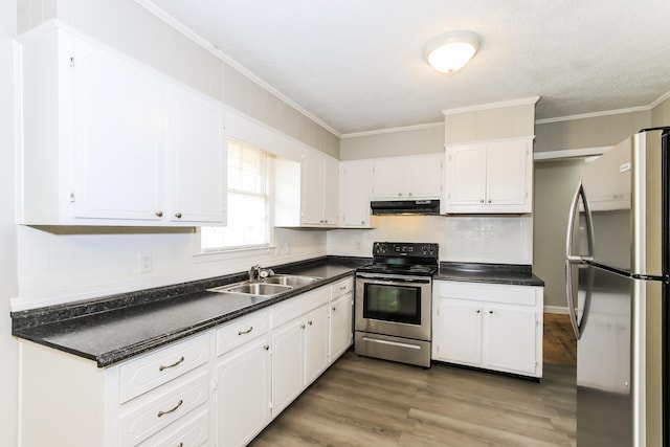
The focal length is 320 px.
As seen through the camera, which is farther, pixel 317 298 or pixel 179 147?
pixel 317 298

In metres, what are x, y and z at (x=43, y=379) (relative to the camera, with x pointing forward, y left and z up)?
(1.38, 1.26, -0.67)

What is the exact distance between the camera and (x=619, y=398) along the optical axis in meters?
1.29

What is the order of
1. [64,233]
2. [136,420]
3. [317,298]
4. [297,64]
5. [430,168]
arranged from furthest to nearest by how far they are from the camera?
1. [430,168]
2. [317,298]
3. [297,64]
4. [64,233]
5. [136,420]

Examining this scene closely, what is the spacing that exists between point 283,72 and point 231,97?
1.51 ft

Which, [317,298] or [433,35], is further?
[317,298]

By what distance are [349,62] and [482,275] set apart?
239cm

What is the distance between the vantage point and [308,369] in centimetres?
260

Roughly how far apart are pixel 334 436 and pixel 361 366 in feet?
3.57

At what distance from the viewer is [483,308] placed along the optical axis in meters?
3.03

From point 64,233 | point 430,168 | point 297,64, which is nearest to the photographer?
point 64,233

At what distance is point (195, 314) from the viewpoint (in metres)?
1.69

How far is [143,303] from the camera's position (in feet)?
6.15

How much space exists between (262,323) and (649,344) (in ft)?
6.01

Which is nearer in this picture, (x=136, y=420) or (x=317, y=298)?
(x=136, y=420)

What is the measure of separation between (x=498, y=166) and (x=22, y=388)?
144 inches

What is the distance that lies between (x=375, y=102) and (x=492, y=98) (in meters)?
1.07

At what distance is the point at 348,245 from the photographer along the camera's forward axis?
424 cm

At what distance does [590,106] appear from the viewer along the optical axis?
3.02 metres

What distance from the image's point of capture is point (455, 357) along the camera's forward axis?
314 cm

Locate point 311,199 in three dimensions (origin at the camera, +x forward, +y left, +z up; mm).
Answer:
(3354, 249, 254)

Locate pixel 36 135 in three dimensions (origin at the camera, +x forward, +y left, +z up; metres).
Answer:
(1.40, 1.32, 0.39)

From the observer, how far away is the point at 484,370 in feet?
10.1
